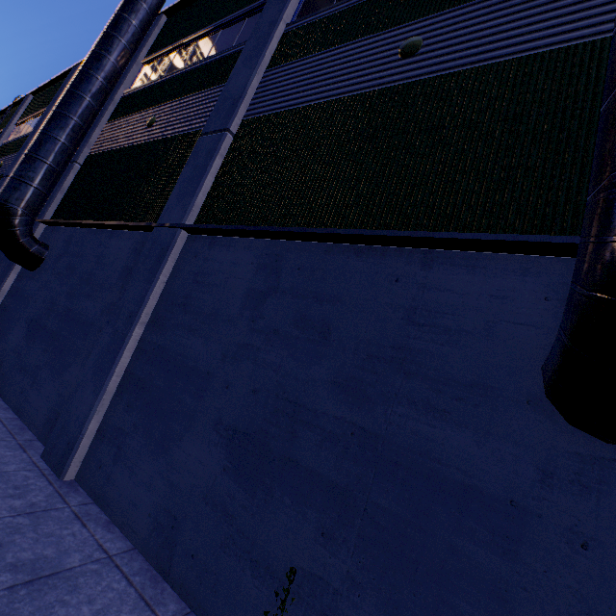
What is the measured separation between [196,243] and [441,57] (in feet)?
17.2

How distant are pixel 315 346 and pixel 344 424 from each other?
1036 millimetres

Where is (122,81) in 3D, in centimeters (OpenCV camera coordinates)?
(-717, -877, 1192)

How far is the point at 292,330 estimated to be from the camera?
434cm

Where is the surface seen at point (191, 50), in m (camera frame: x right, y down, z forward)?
(-4.01, -8.83, 10.56)

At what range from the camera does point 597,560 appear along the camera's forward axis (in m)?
2.31

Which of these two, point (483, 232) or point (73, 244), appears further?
point (73, 244)

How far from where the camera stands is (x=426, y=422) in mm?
3160

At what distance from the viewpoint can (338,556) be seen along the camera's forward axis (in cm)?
310

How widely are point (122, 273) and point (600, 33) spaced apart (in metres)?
8.91

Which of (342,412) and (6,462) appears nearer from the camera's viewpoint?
(342,412)

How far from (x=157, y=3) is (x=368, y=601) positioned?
1712cm

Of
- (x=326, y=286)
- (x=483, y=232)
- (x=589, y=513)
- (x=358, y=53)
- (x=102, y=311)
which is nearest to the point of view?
(x=589, y=513)

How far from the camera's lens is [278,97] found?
6.66 metres

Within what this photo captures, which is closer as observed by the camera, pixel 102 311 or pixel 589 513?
pixel 589 513

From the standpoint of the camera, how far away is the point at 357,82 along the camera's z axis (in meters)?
5.61

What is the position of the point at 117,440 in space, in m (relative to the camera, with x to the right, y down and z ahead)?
(-3.21, 2.23, 5.20)

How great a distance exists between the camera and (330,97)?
582 centimetres

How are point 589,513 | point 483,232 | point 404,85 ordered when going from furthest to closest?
point 404,85, point 483,232, point 589,513

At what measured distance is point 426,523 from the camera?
287cm

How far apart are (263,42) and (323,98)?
3194 mm

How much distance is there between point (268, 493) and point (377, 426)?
5.14 ft

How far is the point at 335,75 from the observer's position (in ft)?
19.7
